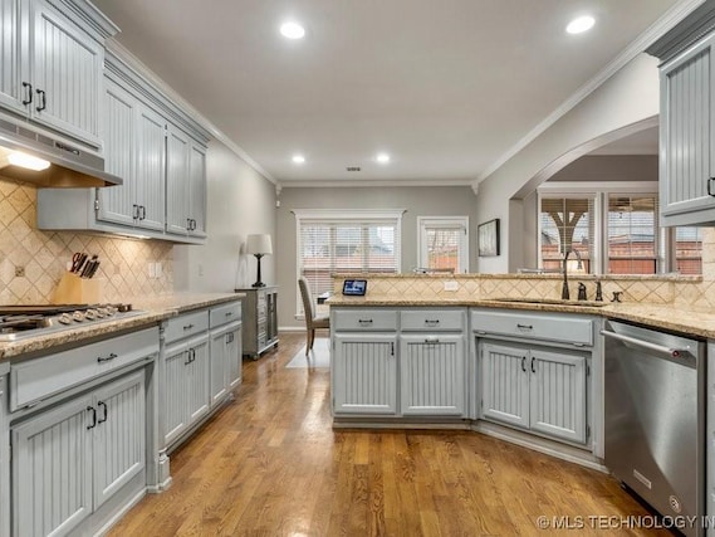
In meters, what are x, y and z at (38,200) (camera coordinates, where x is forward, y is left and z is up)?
(2.27, 1.72, 0.37)

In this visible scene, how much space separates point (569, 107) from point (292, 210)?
16.0ft

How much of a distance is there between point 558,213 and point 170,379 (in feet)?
18.6

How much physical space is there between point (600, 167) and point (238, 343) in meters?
5.54

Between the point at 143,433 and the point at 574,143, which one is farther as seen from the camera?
the point at 574,143

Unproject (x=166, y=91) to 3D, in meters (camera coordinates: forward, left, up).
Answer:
(3.52, 1.60, 1.49)

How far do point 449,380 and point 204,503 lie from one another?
5.53ft

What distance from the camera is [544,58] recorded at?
299 cm

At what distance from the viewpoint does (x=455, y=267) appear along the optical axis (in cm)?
757

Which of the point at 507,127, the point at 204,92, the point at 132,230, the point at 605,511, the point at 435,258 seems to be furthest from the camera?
the point at 435,258

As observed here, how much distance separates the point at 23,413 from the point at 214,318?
176cm

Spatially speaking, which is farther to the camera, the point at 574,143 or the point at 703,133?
the point at 574,143

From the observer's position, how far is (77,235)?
2.60 meters

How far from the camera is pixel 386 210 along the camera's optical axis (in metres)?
7.42

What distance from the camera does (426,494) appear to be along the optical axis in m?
2.15

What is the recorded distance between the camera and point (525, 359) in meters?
2.64

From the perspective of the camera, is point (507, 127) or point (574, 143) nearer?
point (574, 143)

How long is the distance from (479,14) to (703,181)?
1.52m

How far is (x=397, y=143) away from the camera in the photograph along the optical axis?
16.8ft

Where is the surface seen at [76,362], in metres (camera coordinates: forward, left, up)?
(1.60, 1.07, -0.36)

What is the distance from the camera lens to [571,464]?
8.08 feet

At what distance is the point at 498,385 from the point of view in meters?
2.79

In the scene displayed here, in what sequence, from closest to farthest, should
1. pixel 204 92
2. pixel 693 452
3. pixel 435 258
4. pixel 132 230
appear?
pixel 693 452 → pixel 132 230 → pixel 204 92 → pixel 435 258
